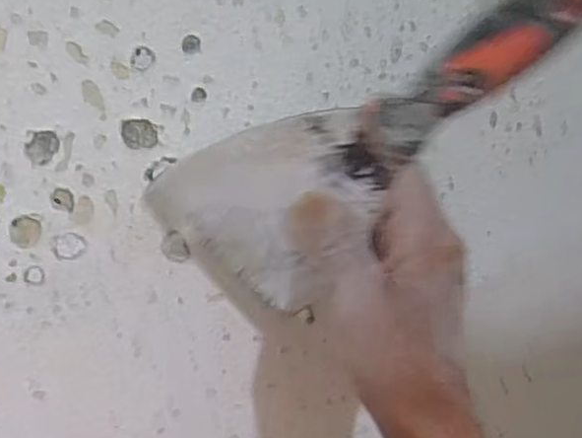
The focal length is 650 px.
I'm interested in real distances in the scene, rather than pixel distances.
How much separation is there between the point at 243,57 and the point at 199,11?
0.099ft

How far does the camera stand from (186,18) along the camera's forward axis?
0.295 metres

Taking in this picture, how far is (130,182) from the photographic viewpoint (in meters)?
0.297

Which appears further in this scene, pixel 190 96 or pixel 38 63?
pixel 190 96

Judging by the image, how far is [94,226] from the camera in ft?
0.961

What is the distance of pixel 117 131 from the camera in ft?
0.950

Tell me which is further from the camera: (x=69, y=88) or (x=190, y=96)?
(x=190, y=96)

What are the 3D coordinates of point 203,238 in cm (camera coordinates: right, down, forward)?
(-4.1, 0.9, 30.4)

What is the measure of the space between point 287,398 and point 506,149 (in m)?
0.210

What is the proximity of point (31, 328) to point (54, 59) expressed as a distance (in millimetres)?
116

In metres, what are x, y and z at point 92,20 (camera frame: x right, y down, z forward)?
(-0.084, -0.084, 0.275)

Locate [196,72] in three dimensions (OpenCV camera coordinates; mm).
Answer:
(-44, -68, 303)

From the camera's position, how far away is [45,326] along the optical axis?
29.1 cm

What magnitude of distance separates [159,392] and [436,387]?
139 millimetres

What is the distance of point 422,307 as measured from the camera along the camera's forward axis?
10.57 inches

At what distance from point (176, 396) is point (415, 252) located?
14.4 cm

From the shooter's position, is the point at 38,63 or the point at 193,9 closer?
the point at 38,63

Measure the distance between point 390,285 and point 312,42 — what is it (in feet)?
0.443

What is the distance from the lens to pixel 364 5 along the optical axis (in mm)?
341

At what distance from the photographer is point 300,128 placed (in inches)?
10.96

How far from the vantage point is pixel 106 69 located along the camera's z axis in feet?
0.926
